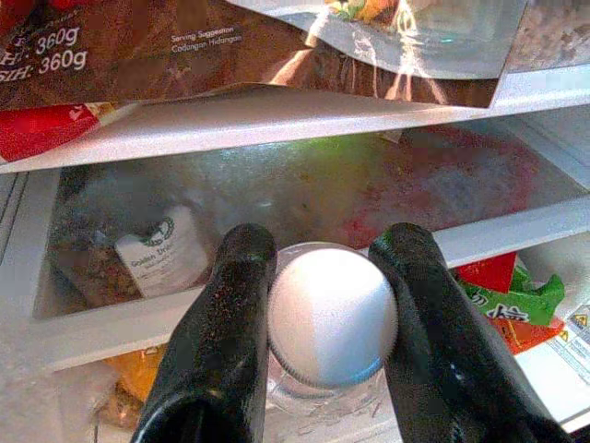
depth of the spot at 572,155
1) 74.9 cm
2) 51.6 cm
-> 2) 51.6 cm
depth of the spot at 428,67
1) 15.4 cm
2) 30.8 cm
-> 1) 15.4 cm
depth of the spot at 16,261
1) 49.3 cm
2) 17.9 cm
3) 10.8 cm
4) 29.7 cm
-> 4) 29.7 cm
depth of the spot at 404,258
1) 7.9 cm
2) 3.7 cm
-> 1) 7.9 cm
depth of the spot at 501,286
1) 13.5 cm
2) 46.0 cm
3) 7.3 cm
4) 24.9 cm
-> 2) 46.0 cm
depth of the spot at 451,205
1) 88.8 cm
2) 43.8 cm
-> 2) 43.8 cm
